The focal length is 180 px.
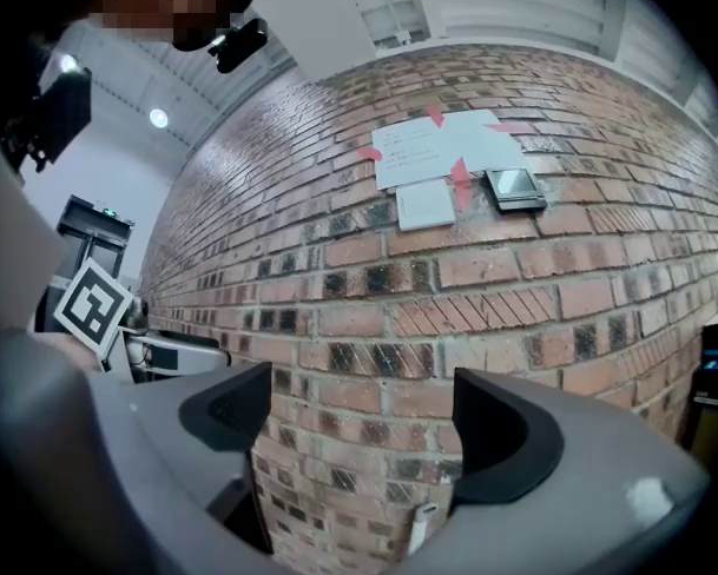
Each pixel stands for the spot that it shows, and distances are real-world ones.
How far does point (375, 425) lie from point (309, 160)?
0.616m

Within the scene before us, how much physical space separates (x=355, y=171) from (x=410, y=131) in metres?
0.162

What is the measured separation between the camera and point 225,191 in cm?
64.5

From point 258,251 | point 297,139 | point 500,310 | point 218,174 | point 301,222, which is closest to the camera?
point 500,310

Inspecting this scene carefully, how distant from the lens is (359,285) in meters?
0.289

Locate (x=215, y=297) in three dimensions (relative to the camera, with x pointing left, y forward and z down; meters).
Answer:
(0.450, 0.471, 0.035)

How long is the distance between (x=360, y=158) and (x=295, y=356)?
1.441ft

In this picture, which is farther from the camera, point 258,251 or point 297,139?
point 297,139

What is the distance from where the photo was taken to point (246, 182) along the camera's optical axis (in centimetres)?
56.3

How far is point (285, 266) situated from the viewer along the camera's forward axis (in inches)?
14.34

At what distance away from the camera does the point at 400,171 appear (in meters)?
0.302

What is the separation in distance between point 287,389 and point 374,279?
0.264 metres

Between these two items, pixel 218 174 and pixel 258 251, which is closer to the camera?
pixel 258 251

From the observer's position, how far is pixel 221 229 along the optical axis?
0.558m

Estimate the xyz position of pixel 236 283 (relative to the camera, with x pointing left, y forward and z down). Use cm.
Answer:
(33.4, 43.2, -0.9)

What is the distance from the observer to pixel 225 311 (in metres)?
0.430

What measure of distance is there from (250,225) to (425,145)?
0.503 m

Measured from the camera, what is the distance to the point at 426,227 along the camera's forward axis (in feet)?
0.862

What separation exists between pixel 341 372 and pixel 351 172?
1.305 ft

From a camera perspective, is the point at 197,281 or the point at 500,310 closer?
the point at 500,310

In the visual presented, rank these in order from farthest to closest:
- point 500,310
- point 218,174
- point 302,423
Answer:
point 218,174 > point 302,423 > point 500,310

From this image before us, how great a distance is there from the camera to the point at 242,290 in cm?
41.4

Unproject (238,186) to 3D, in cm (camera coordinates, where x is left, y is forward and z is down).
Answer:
(49.3, 58.8, -40.9)
